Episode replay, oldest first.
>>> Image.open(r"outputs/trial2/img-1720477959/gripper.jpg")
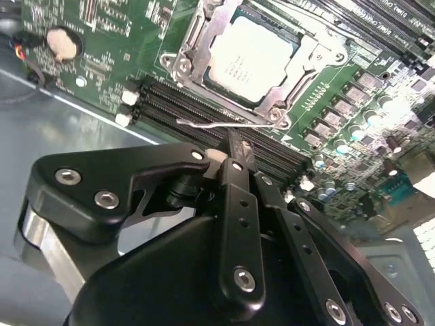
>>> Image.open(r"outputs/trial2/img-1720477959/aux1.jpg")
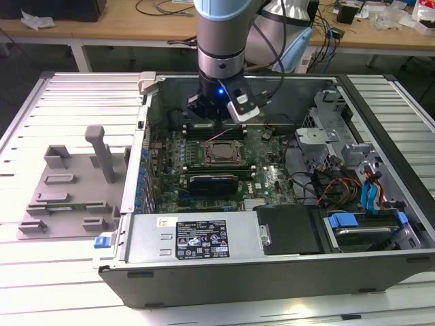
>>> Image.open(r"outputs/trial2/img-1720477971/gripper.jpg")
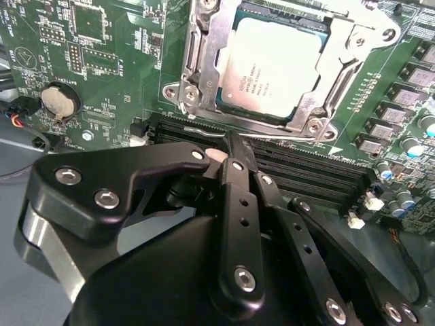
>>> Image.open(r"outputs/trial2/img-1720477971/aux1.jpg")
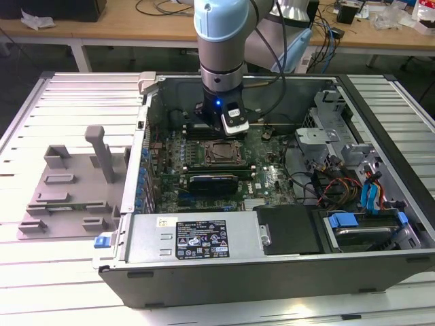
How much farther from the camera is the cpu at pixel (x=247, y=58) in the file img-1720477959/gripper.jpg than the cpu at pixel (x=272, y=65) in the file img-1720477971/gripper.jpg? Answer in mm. 37
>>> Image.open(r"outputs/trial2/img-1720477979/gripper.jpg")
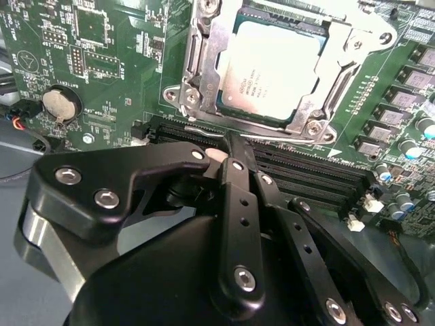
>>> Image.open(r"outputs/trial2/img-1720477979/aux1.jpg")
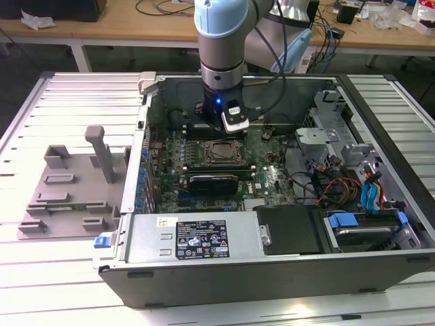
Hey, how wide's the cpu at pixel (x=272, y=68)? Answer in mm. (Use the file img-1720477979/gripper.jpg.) 44
